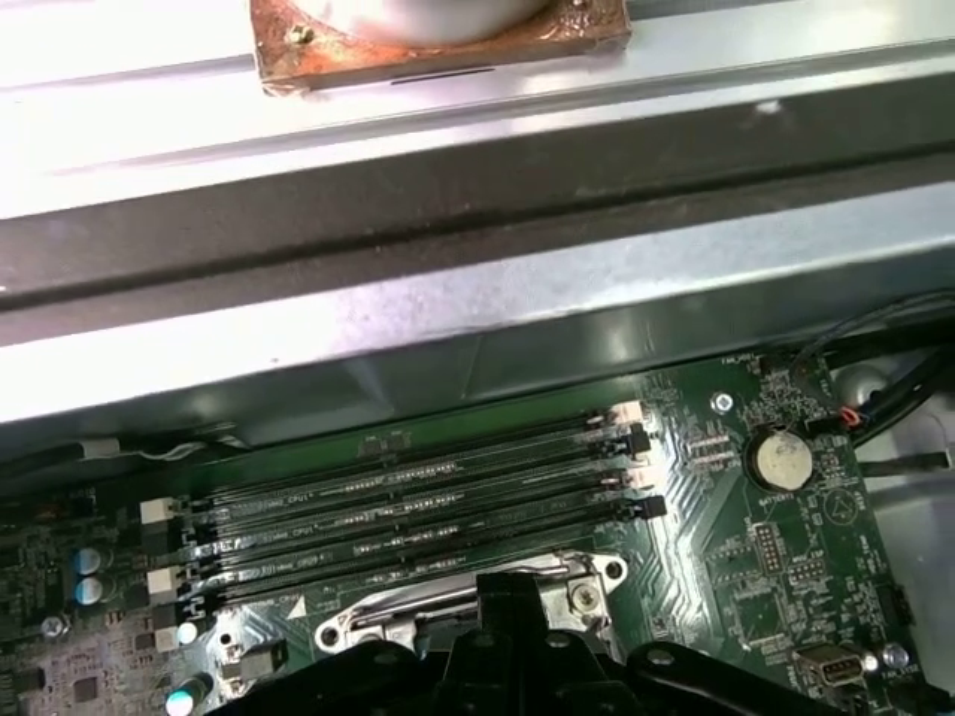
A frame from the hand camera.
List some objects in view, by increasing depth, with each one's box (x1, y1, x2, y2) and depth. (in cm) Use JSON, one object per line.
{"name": "cylindrical capacitor", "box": [75, 576, 115, 606], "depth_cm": 17.7}
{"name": "cylindrical capacitor", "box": [73, 547, 112, 576], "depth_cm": 17.8}
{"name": "black cable", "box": [789, 289, 955, 410], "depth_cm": 19.2}
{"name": "black memory slot", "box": [212, 498, 633, 609], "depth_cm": 19.7}
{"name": "green motherboard", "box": [0, 354, 921, 716], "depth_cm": 20.3}
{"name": "black cable", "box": [851, 346, 955, 448], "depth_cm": 22.1}
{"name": "copper heat sink", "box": [251, 0, 630, 95], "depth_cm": 23.7}

